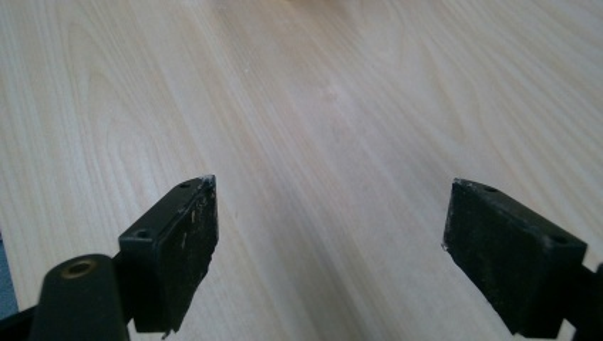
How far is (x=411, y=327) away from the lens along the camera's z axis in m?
0.15

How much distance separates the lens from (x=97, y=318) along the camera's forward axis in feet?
0.16

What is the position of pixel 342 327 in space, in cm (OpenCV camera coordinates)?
(2.0, 7.5, 14.7)

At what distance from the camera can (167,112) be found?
0.593 feet

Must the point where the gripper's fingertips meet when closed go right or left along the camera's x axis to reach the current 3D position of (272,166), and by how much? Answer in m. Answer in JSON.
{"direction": "left", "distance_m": 0.025}

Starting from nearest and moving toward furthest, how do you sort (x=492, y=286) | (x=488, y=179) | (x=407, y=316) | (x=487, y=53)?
(x=492, y=286)
(x=407, y=316)
(x=488, y=179)
(x=487, y=53)

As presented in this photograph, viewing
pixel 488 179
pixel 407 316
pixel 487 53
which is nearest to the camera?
pixel 407 316

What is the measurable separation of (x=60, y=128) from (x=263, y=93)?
0.392 ft

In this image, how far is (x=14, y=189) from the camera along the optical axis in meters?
0.17

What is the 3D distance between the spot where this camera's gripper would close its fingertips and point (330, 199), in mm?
54

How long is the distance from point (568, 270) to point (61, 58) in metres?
0.26

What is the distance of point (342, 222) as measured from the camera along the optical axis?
0.16 meters

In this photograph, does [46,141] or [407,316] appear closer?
[407,316]

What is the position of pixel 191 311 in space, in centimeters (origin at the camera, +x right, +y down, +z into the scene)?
(-5.3, 6.8, 14.8)

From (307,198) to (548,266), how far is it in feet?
0.37

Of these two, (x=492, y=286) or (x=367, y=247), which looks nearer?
(x=492, y=286)

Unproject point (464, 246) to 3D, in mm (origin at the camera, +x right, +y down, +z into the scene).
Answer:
(46, 22, 88)

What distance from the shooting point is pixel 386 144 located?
0.17 metres

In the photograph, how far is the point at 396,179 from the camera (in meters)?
0.17

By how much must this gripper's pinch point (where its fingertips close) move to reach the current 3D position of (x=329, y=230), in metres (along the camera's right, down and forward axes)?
(0.006, 0.025, 0.048)

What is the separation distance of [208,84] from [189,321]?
0.13 m

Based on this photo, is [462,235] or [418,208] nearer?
[462,235]

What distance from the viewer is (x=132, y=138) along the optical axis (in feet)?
0.58

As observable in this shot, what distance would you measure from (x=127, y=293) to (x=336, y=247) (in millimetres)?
108

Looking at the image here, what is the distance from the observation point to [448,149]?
0.17 metres

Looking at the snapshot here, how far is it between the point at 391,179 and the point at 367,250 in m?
0.04

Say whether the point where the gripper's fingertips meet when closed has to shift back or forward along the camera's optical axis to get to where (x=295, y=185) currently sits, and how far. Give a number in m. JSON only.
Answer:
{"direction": "forward", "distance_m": 0.055}
